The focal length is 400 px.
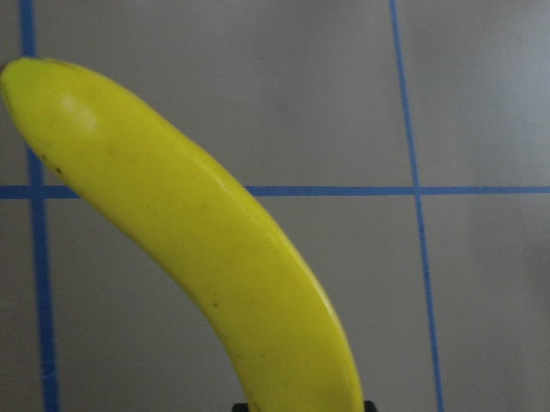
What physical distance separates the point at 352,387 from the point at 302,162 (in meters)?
0.311

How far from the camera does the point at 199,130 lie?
14.44 inches

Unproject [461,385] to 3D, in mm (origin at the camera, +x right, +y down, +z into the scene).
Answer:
(231, 222, 494)

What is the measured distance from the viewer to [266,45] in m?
0.409

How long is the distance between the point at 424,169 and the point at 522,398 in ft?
1.151

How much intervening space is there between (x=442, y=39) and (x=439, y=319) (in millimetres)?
372

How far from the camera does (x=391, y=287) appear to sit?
457mm

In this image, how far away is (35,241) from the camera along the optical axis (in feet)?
0.977

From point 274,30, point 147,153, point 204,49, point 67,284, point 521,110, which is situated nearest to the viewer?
point 147,153

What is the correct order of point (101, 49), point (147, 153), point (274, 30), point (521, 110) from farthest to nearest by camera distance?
point (521, 110) → point (274, 30) → point (101, 49) → point (147, 153)

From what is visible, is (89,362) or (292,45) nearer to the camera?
(89,362)

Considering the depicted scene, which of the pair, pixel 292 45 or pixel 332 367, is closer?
pixel 332 367

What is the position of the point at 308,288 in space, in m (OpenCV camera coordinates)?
(0.011, 0.025, 0.124)

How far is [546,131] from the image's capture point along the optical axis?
2.111ft

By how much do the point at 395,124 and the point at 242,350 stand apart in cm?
42.1

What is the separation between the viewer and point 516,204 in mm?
586

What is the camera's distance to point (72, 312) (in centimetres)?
30.5

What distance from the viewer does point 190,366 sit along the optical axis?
0.342m

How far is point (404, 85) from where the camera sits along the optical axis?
0.499 metres

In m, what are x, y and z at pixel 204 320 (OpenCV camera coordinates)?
(-0.063, 0.100, 0.352)

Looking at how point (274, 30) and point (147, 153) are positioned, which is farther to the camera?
point (274, 30)

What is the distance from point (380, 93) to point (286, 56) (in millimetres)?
130

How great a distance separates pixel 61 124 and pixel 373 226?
38.3 cm
